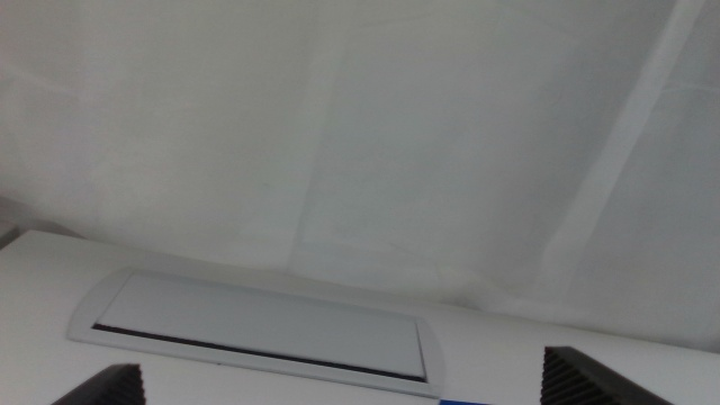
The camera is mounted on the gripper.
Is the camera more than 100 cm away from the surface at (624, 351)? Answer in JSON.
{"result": false}
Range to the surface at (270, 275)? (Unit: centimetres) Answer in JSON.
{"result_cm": 57.1}
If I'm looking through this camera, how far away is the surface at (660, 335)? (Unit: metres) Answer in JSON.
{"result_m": 0.633}
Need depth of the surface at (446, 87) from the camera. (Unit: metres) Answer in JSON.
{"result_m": 0.492}
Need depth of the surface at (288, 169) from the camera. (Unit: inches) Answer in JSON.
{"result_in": 20.7}
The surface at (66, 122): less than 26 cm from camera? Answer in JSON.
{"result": false}
